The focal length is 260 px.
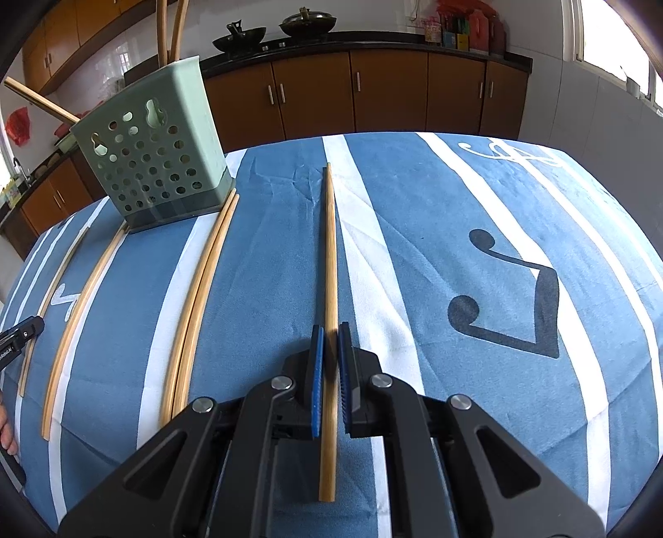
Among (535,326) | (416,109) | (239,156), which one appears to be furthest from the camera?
(416,109)

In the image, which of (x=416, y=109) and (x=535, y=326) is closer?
(x=535, y=326)

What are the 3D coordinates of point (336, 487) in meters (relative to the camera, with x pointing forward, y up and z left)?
(0.082, -0.096, -0.002)

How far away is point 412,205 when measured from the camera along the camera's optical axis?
0.655 feet

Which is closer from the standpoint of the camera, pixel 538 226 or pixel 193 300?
pixel 193 300

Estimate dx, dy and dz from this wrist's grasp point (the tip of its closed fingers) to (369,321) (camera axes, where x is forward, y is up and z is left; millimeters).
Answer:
(6, 8, -20)

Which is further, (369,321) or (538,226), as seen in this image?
(538,226)

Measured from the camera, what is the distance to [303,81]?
100.7 cm

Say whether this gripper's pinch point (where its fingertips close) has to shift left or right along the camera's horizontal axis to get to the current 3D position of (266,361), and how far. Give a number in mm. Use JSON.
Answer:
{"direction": "left", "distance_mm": 35}

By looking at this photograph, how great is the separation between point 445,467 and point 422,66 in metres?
1.495

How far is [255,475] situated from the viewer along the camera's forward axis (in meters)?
0.039

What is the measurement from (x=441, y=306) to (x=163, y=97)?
0.784ft

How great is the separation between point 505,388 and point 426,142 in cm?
29.7

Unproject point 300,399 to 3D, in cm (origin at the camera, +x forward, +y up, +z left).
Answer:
(6.9, -3.9, 0.9)

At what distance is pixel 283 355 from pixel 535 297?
0.164 meters

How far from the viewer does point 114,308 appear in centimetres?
15.4

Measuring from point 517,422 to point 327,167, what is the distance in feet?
0.864

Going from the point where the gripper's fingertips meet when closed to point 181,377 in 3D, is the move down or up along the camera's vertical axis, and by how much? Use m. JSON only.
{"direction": "down", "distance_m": 0.024}

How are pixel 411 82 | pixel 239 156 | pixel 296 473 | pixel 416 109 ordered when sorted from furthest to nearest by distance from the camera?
pixel 416 109
pixel 411 82
pixel 239 156
pixel 296 473

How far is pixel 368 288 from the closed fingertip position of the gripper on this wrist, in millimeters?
38

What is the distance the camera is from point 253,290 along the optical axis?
0.156 meters

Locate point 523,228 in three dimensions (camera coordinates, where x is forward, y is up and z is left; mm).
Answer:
(175, 35, -168)

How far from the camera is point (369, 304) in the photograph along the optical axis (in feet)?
0.468

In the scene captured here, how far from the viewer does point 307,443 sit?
0.316 ft

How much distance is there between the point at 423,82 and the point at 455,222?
1331 mm

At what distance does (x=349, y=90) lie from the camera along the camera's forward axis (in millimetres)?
1066

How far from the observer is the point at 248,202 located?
0.725 feet
